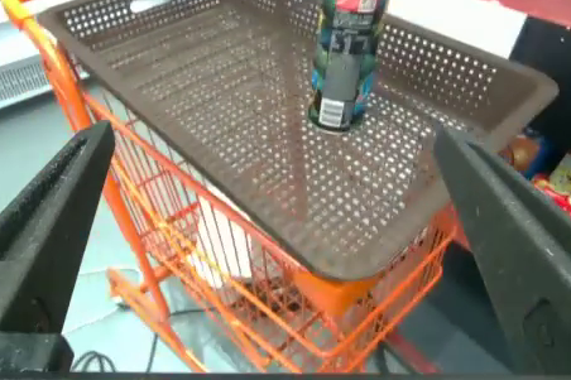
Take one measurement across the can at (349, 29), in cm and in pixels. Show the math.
Physical size ≈ 6.0 cm
Endpoints: (318, 25), (378, 33)
Apparent size = sqrt((378 - 318)^2 + (33 - 25)^2) = 61 px
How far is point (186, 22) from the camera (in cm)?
68.8
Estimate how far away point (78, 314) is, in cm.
111.0
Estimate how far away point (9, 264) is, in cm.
7.7
